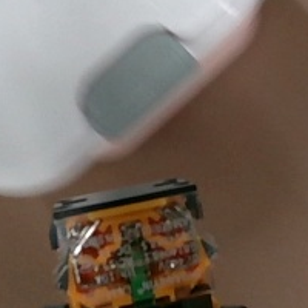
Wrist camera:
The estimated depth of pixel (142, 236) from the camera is 13.8 cm.
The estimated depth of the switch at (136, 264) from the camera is 13.6 cm.
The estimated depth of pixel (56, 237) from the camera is 14.6 cm.
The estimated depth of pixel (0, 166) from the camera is 34.3 cm.
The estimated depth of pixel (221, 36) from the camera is 31.5 cm.
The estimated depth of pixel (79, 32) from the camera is 33.2 cm.
